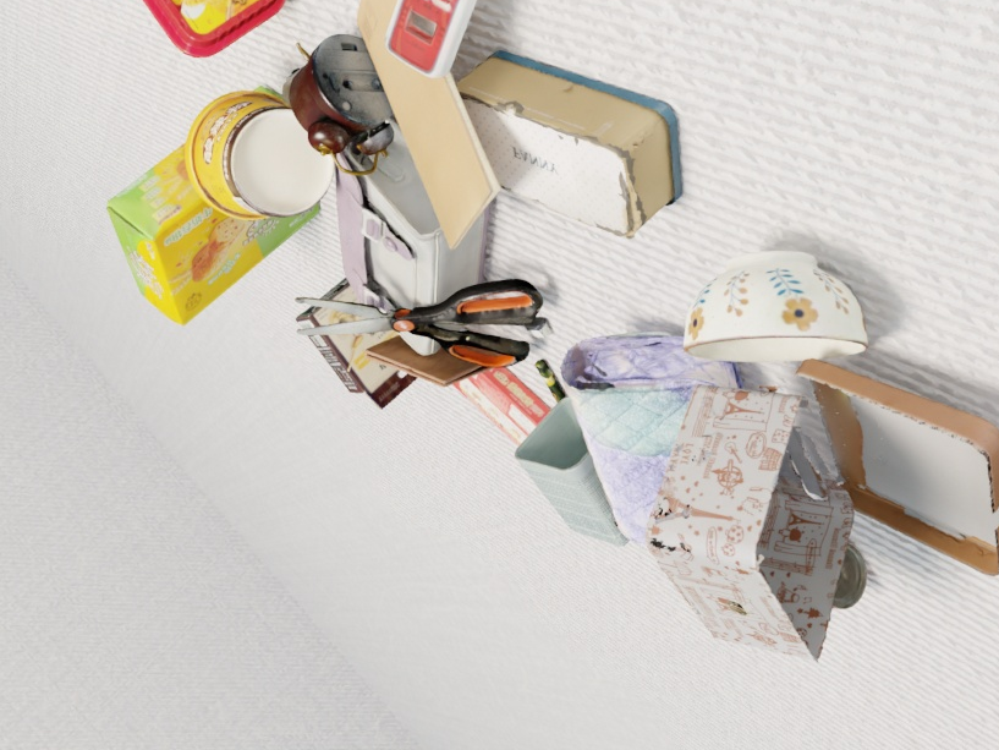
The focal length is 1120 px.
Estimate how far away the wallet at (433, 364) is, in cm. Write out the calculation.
Endpoints: (371, 346), (467, 376)
Physical span ≈ 9.9 cm
Span in the image = √((467 − 371)² + (376 − 346)²) = 101 px
Depth = focal length × physical span / span in the image = 1120 × 9.9 / 101 = 109.8 cm
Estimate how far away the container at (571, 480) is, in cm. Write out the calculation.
Endpoints: (564, 398), (622, 545)
Physical span ≈ 14.9 cm
Span in the image = √((622 − 564)² + (545 − 398)²) = 158 px
Depth = focal length × physical span / span in the image = 1120 × 14.9 / 158 = 105.6 cm
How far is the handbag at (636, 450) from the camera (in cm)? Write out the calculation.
Endpoints: (729, 363), (623, 536)
Physical span ≈ 16.4 cm
Span in the image = √((729 − 623)² + (536 − 363)²) = 203 px
Depth = focal length × physical span / span in the image = 1120 × 16.4 / 203 = 90.5 cm
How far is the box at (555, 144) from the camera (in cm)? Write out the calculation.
Endpoints: (463, 101), (682, 175)
Physical span ≈ 16.4 cm
Span in the image = √((682 − 463)² + (175 − 101)²) = 231 px
Depth = focal length × physical span / span in the image = 1120 × 16.4 / 231 = 79.5 cm
